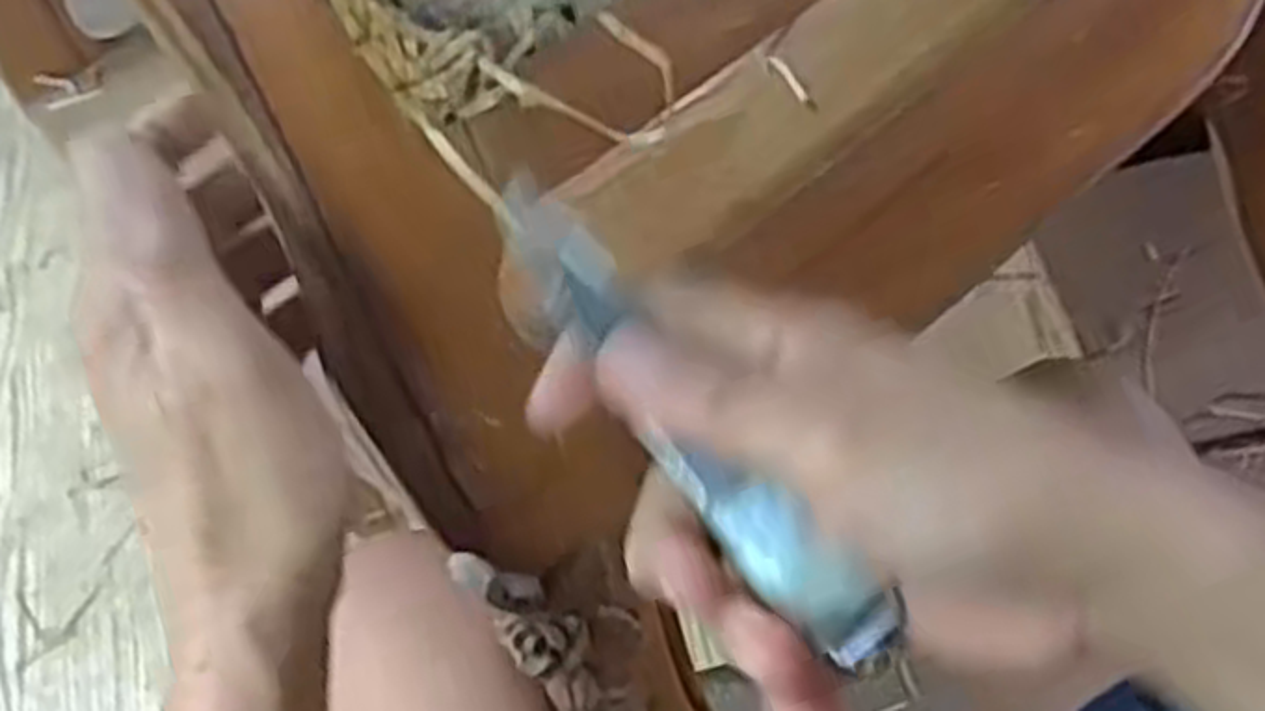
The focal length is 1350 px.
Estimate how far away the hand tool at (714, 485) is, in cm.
32.1
